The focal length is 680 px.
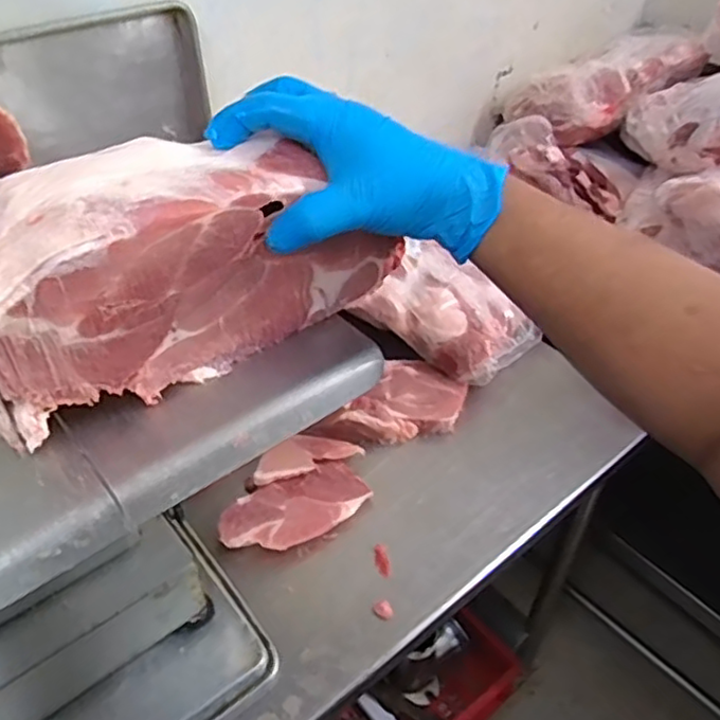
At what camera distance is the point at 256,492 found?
2.645ft

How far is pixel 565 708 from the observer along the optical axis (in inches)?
55.73

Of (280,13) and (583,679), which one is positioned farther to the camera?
(583,679)

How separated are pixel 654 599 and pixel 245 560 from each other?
3.640 feet

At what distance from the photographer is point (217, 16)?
0.88m

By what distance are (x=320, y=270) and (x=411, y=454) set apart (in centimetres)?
48.0

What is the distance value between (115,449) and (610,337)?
294mm

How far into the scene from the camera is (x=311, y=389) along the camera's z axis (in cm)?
43.1

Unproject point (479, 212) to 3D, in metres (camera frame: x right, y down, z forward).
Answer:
(0.070, -0.087, 0.402)

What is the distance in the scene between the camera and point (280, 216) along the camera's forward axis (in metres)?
0.40

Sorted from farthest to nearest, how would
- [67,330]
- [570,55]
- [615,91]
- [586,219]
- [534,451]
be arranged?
[570,55], [615,91], [534,451], [586,219], [67,330]

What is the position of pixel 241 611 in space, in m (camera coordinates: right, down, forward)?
(-0.122, 0.260, 0.705)

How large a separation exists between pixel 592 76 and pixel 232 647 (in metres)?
1.05

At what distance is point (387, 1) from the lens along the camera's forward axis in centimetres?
105.6

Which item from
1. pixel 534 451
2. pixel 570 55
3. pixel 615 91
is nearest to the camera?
pixel 534 451

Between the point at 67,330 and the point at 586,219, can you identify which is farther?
the point at 586,219

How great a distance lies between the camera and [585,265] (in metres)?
0.40

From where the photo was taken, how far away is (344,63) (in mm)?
1033

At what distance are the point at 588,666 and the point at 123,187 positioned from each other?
1414 millimetres

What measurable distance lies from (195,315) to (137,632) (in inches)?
15.10

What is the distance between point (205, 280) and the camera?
0.40 metres

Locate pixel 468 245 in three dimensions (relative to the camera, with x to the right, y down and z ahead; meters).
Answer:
(0.065, -0.069, 0.411)

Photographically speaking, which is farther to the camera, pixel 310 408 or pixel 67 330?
pixel 310 408
